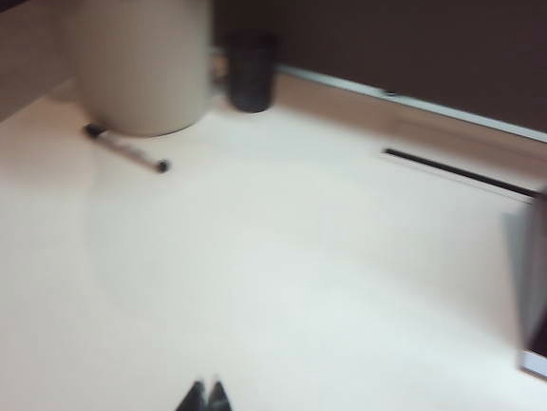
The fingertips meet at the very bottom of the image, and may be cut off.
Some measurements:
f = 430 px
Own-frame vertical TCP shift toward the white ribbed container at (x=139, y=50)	Up.
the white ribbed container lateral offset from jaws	Left 13.4 centimetres.
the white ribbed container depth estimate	52.6 centimetres.
